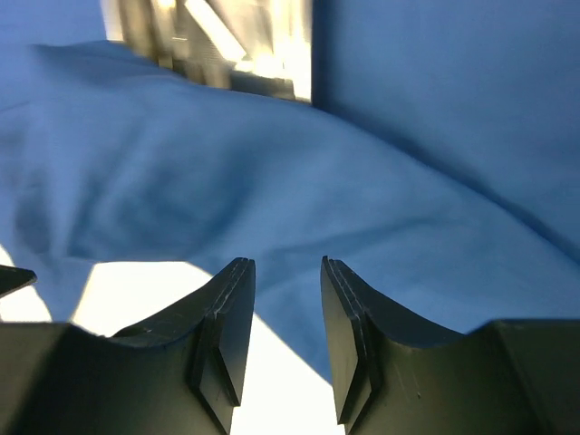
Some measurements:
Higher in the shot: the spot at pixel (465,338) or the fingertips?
The fingertips
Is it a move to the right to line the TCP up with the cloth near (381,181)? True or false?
True
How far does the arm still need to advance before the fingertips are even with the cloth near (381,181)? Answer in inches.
3.6 inches
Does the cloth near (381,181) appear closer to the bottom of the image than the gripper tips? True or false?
False
